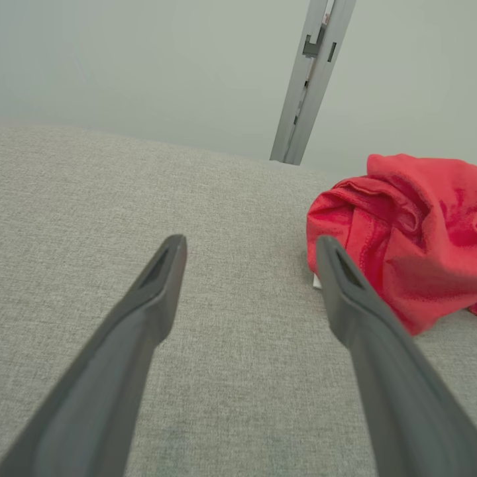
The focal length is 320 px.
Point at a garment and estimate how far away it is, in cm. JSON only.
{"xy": [443, 250], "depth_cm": 18.5}
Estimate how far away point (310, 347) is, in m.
0.201
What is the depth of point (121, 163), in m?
0.334
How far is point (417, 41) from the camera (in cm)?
60.9
